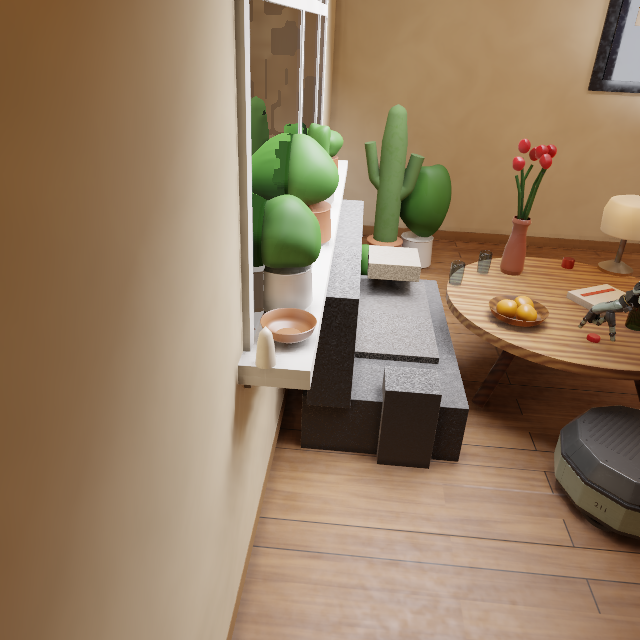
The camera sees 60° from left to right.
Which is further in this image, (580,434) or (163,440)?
(580,434)

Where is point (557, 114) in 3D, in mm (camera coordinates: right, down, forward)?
(1870, -1618, 4383)

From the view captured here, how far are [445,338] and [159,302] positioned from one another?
6.989ft

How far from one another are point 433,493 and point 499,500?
0.258m

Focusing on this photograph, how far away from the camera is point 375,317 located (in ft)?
9.363

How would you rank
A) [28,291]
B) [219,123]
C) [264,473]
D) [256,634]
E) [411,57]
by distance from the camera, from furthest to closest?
[411,57], [264,473], [256,634], [219,123], [28,291]

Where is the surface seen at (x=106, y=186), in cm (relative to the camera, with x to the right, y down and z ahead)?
(-23.6, -14.8, 61.6)

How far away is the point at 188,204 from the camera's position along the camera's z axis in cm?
91.9

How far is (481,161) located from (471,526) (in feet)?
11.007

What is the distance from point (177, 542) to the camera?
100.6 centimetres

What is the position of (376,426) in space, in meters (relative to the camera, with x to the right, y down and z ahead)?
(0.237, 0.446, 2.331)

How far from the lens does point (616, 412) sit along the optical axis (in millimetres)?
2311

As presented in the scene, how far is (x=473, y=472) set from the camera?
2.330 meters

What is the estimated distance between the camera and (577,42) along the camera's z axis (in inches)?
163.12

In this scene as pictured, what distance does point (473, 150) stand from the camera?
14.960 feet

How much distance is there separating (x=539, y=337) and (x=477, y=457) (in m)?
0.581

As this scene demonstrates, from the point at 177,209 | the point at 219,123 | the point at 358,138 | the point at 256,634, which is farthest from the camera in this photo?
the point at 358,138

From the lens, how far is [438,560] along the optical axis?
6.351 ft

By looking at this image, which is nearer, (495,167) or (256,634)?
(256,634)

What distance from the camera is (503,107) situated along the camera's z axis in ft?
14.406

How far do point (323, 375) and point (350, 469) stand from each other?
426 mm

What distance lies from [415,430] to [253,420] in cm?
77.7

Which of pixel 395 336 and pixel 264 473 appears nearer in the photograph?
pixel 264 473
